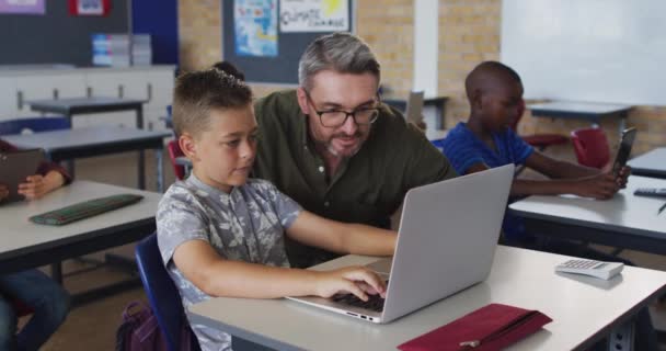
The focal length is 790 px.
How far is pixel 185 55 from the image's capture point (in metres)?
8.30

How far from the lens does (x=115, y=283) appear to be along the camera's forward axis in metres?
3.75

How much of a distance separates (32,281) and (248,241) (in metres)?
0.97

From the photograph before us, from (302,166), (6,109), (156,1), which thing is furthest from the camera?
(156,1)

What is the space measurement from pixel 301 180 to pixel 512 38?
13.7ft

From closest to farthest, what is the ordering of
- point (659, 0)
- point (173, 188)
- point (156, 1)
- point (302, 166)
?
point (173, 188) → point (302, 166) → point (659, 0) → point (156, 1)

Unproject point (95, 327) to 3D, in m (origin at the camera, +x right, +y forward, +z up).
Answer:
(-0.96, 3.23, -0.62)

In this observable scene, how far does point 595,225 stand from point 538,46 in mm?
3709

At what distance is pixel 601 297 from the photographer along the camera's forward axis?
1.51 meters

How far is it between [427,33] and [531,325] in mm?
5202

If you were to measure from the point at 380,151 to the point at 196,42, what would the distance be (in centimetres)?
637

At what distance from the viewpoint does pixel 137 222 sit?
7.59ft

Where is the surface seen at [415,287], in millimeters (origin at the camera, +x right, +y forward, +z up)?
(140, 1343, -190)

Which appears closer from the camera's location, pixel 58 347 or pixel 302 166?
pixel 302 166

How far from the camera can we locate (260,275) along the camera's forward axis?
4.80 feet

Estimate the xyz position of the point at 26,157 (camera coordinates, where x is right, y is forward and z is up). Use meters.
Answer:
(-0.94, 2.44, 0.06)

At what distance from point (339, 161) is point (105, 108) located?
12.1ft

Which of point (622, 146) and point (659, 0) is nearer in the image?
point (622, 146)

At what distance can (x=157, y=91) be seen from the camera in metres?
7.82

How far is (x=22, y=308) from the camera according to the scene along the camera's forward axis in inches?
90.7

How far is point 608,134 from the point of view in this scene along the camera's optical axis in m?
5.53

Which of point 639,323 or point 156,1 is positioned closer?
point 639,323

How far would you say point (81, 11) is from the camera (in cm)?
739
